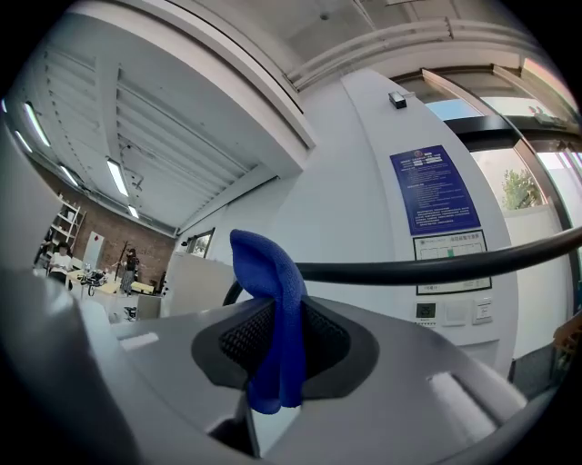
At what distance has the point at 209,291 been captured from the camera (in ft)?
2.791

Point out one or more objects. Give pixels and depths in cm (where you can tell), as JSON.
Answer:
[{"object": "pole", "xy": [437, 266]}, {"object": "cloth", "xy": [289, 313], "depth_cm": 9.5}]

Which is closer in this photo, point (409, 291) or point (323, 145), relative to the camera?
point (409, 291)

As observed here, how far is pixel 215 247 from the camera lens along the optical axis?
166.1 cm

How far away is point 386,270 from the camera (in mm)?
120

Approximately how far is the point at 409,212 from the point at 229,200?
1.953 metres

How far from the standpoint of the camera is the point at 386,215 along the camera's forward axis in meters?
0.527

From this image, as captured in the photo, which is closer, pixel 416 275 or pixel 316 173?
pixel 416 275

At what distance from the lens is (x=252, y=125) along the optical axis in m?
0.728

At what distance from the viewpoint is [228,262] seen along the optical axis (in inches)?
49.76

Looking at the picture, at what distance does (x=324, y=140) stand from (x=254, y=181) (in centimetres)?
80.9

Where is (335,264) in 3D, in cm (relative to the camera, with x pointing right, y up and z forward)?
(5.3, -4.1, 16.1)

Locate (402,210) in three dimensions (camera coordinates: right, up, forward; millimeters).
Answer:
(460, 86, 476)

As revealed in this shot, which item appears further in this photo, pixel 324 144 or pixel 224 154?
pixel 224 154

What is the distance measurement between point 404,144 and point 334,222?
0.595m

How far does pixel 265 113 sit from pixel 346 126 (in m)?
0.646

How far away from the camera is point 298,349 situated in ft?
0.293

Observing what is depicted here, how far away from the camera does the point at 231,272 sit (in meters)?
0.996
